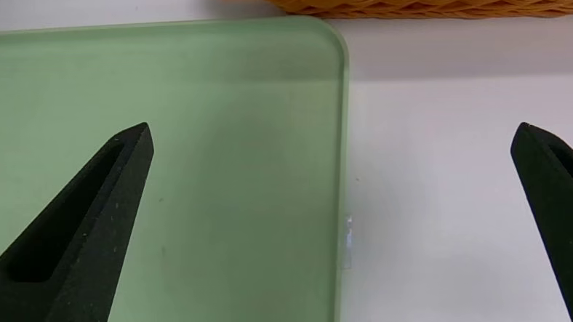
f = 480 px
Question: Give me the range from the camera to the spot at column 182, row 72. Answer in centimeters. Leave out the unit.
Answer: 33.3

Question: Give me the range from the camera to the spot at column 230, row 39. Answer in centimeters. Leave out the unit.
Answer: 33.4

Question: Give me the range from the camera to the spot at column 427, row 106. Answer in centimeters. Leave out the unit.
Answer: 29.6

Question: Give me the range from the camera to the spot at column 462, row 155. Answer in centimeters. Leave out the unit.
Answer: 28.1

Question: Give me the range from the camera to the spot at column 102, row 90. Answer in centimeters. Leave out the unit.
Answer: 34.0

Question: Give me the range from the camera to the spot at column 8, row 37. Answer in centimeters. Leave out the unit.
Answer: 36.5

